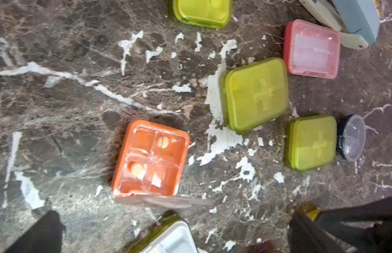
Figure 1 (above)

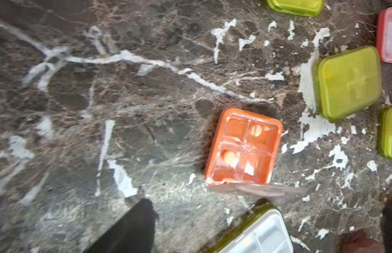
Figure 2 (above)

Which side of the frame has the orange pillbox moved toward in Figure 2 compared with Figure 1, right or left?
right
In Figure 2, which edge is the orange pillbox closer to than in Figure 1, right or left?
right
